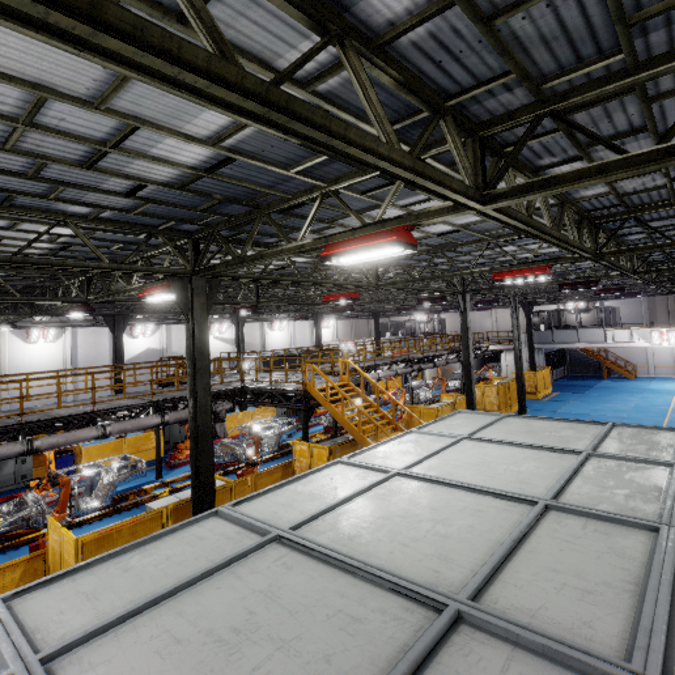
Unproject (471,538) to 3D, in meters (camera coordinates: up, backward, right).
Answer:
(-1.82, -3.92, 1.24)

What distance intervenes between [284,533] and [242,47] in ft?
15.3

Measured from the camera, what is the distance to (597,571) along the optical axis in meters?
3.28

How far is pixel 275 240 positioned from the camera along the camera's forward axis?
1206cm

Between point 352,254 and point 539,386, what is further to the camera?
point 539,386

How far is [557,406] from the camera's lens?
30.4 metres

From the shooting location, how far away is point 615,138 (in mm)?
5973

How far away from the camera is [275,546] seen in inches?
161

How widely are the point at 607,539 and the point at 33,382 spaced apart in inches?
1563

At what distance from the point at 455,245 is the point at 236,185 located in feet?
28.6

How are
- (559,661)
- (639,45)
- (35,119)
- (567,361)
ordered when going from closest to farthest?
(559,661)
(639,45)
(35,119)
(567,361)

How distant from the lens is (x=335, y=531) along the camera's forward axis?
426 cm

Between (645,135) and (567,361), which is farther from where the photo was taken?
(567,361)

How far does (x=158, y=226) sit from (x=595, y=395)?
3511 cm

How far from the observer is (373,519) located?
14.6 ft

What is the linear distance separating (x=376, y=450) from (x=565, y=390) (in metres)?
35.8

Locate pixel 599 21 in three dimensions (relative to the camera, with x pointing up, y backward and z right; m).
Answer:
(2.95, -3.58, 2.45)

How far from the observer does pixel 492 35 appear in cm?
364

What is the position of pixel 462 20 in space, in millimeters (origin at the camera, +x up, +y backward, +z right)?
(2872, -3528, 1132)

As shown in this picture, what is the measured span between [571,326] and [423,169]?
145ft

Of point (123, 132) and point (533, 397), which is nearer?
point (123, 132)

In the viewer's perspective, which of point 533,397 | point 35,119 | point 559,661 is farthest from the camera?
point 533,397

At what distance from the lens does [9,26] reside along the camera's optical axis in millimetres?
3396
